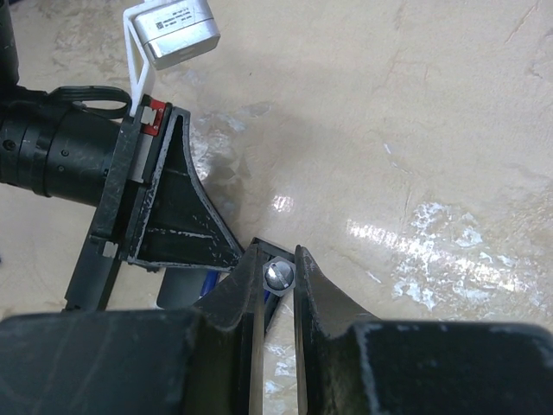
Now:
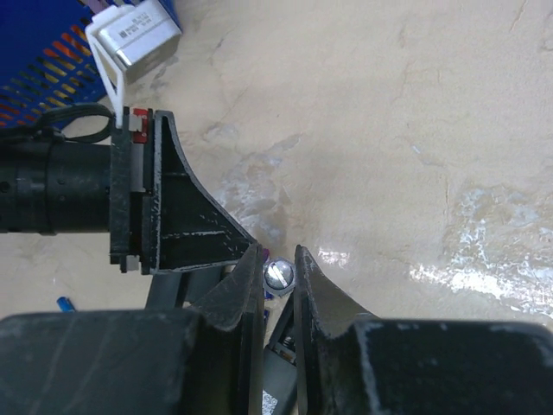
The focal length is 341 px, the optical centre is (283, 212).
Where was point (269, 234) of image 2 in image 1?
[222, 207]
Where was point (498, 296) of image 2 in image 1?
[430, 308]
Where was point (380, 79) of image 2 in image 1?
[367, 61]
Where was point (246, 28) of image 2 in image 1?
out of view
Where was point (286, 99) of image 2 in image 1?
[262, 57]
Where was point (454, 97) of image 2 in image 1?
[436, 101]
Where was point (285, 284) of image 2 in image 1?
moved
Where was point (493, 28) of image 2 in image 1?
[491, 35]
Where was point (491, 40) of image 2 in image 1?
[485, 47]
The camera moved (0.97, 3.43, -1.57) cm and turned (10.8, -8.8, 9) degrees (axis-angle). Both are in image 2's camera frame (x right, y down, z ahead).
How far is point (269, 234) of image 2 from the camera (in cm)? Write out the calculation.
Match in image 1: (222, 207)
Lens distortion: small
With the camera's turn undone = (222, 207) rotated by (-10.8, 8.8, -9) degrees = (279, 277)
Shift in y = 277 - 234 = 43 px
Pixels from centre = 277 - 212 = 65 px
Depth = (focal length · move down - pixels from centre · move ahead) / shift = (341 · 3.43 - 65 · (-1.57)) / 43 = (1169.63 - (-102.05)) / 43 = 1271.68 / 43 = 29.6 cm
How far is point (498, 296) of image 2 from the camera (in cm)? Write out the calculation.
Match in image 1: (430, 308)
Lens distortion: small
With the camera's turn undone = (430, 308) rotated by (-10.8, 8.8, -9) degrees = (533, 361)
Shift in y = 361 - 296 = 65 px
Pixels from centre = 361 - 212 = 149 px
Depth = (focal length · move down - pixels from centre · move ahead) / shift = (341 · 3.43 - 149 · (-1.57)) / 65 = (1169.63 - (-233.93)) / 65 = 1403.56 / 65 = 21.6 cm
